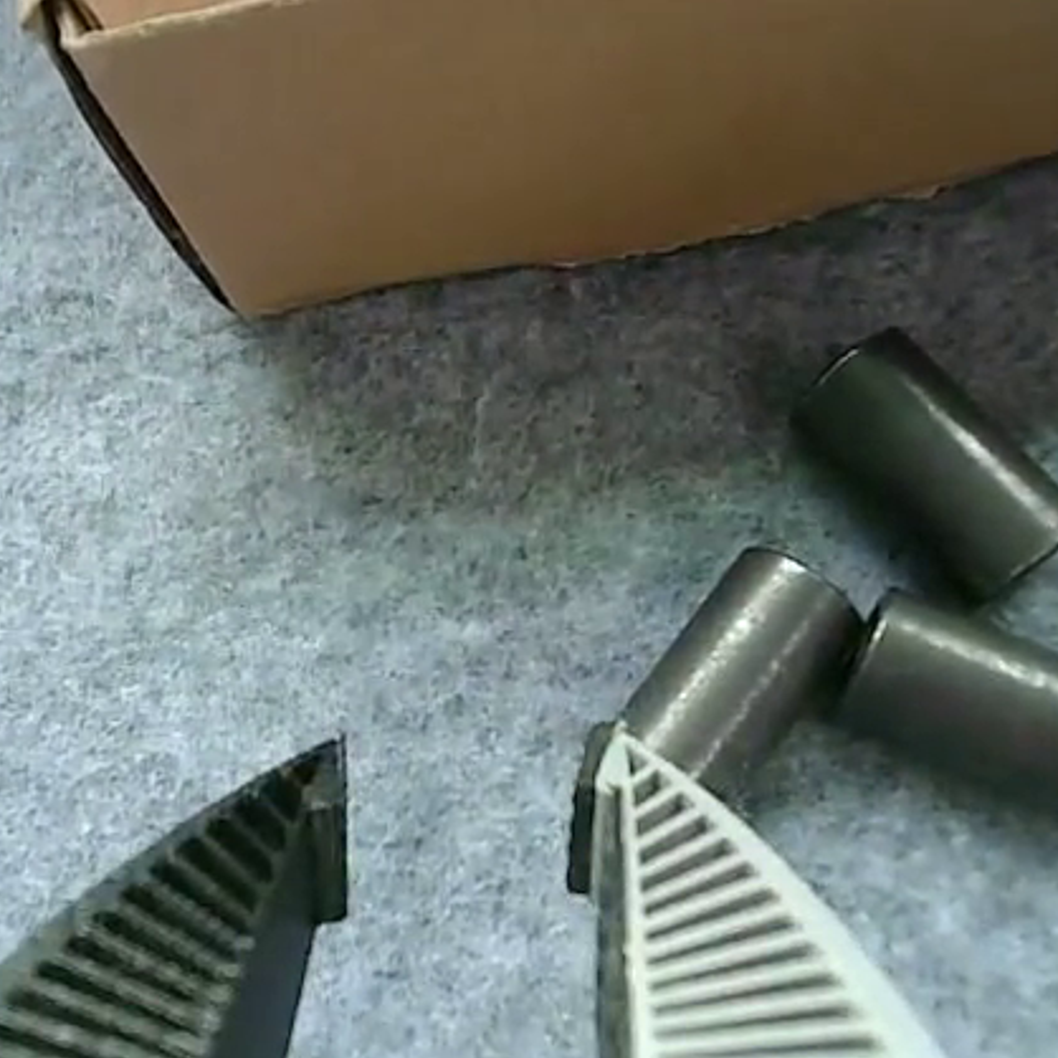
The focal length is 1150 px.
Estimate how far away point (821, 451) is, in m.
0.14
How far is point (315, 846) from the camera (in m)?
0.12
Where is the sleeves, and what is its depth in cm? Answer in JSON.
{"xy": [998, 712], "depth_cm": 12.4}
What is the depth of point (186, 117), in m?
0.12
